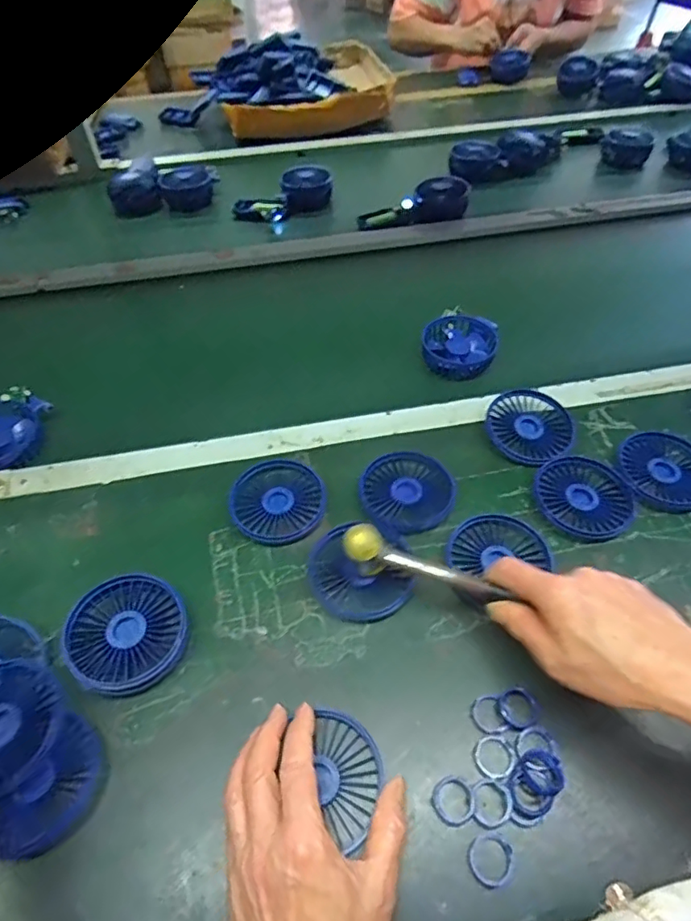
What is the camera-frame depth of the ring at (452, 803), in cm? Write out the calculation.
Edges: (452, 776), (452, 827)
Real size across the line of sight ≈ 3.5 cm
Size in pixels = 827 - 776 = 51 px
Focal length ≈ 540 px
Distance = focal length * real size / size in pixels = 540 * 3.5 / 51 = 37.1 cm
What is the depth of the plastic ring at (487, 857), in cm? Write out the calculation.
Edges: (489, 832), (489, 889)
Real size across the line of sight ≈ 3.7 cm
Size in pixels = 889 - 832 = 57 px
Distance = focal length * real size / size in pixels = 540 * 3.7 / 57 = 35.1 cm
